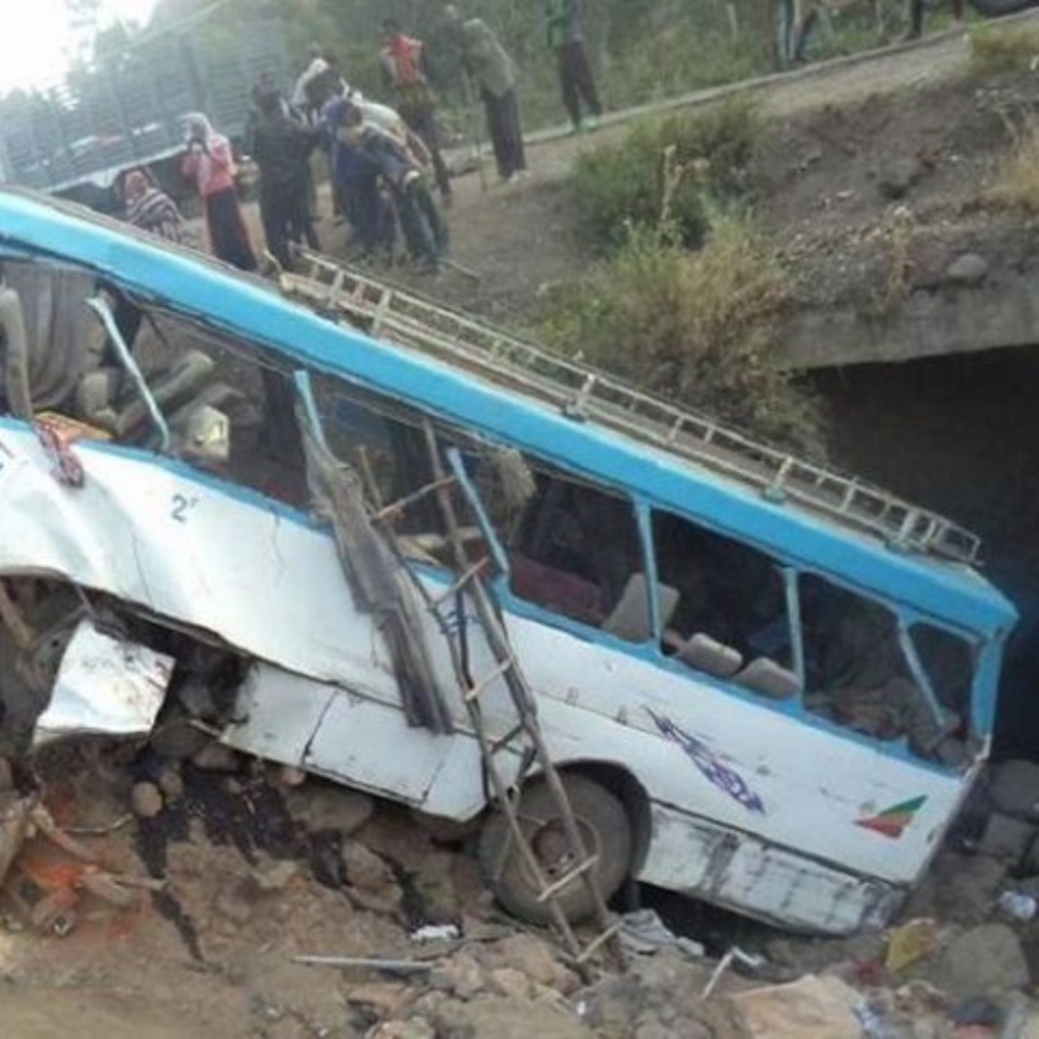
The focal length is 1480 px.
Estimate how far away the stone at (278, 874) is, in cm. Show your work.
Endpoints: (251, 874), (298, 872)
Actual span ≈ 19.0 cm
Span in the image = sqrt((298 - 251)^2 + (874 - 872)^2) = 47 px
Depth = focal length * actual span / span in the image = 1480 * 19.0 / 47 = 598.3 cm
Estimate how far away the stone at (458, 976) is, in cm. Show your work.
Endpoints: (429, 978), (485, 978)
Actual span ≈ 21.1 cm
Span in the image = 485 - 429 = 56 px
Depth = focal length * actual span / span in the image = 1480 * 21.1 / 56 = 557.6 cm
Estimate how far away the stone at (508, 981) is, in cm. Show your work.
Endpoints: (487, 977), (533, 985)
Actual span ≈ 17.5 cm
Span in the image = sqrt((533 - 487)^2 + (985 - 977)^2) = 47 px
Depth = focal length * actual span / span in the image = 1480 * 17.5 / 47 = 551.1 cm
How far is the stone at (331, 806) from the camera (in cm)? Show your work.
Endpoints: (286, 805), (374, 811)
Actual span ≈ 36.8 cm
Span in the image = sqrt((374 - 286)^2 + (811 - 805)^2) = 88 px
Depth = focal length * actual span / span in the image = 1480 * 36.8 / 88 = 618.9 cm
